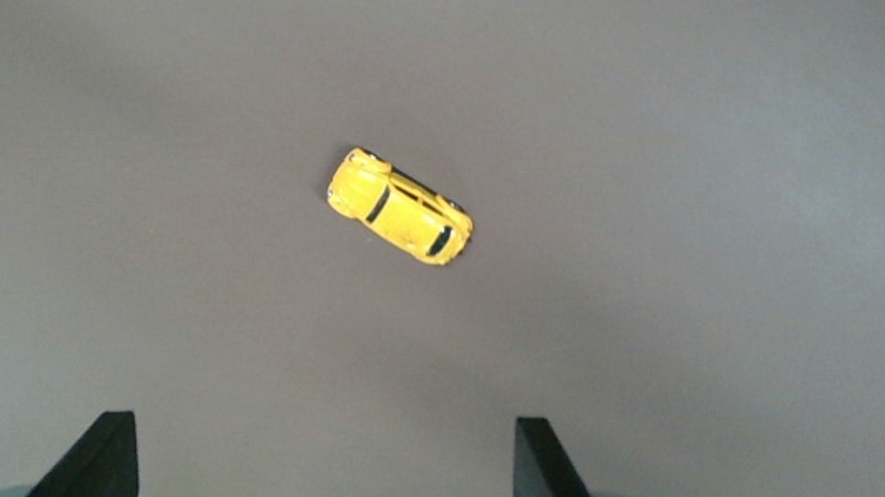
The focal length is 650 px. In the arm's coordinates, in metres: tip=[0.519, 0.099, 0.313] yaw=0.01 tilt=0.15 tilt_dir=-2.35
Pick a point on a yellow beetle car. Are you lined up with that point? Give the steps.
Yellow beetle car: at (371, 191)
Where the gripper would land: (396, 192)
Gap right in the image ≈ -0.017 m
Gap up in the image ≈ 0.000 m
Image right, in the arm's axes = (cos(yaw), sin(yaw)) = (cos(0.01), sin(0.01)) = (1.000, 0.010)
Image up, in the arm's axes = (-sin(yaw), cos(yaw)) = (-0.010, 1.000)
Move = gap right * image right + gap up * image up = -0.017 * (1.000, 0.010) + 0.000 * (-0.010, 1.000) = (-0.017, 0.000) m
Target = tip + move = (0.519, 0.099) + (-0.017, 0.000) = (0.502, 0.099) m
Length of the move = sqrt((-0.017)^2 + 0.000^2) = 0.017 m
Lined up (within 0.02 m)? 0.017 < 0.02, so yes
